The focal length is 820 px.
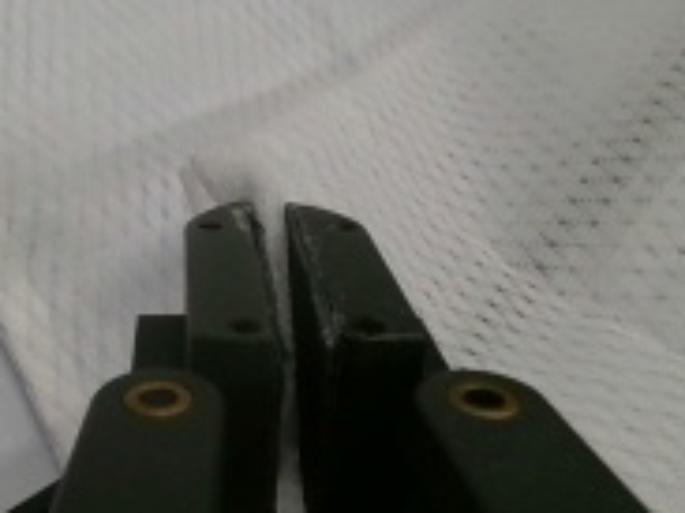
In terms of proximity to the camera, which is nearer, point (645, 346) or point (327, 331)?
point (327, 331)

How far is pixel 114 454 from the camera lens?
0.065 meters

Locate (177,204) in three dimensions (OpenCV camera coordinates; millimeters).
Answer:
(-41, -13, 198)

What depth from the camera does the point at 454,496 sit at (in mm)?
69

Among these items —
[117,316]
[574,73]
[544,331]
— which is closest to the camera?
[117,316]

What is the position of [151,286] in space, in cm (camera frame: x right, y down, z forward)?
(-4.4, 0.7, 18.3)

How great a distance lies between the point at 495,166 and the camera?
245mm

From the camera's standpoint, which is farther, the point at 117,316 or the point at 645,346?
the point at 645,346

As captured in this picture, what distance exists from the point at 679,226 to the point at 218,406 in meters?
0.182

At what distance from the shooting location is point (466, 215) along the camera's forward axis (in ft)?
0.776

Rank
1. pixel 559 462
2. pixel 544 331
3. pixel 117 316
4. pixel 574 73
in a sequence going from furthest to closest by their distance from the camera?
1. pixel 574 73
2. pixel 544 331
3. pixel 117 316
4. pixel 559 462

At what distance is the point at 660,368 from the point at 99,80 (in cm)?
15.7

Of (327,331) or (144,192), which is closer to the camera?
(327,331)

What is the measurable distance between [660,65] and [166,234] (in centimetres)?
14.7

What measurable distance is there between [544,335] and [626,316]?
0.022m

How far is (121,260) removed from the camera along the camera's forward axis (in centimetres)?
18.2

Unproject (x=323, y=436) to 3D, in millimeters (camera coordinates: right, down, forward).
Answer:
(-2, 19, 86)

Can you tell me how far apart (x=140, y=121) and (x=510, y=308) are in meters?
0.107

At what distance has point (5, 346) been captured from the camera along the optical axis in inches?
6.24

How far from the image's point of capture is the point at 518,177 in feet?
0.793

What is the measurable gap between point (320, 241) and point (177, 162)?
0.109 meters

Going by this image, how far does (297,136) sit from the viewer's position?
0.744 feet

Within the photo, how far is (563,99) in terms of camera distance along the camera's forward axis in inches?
9.83
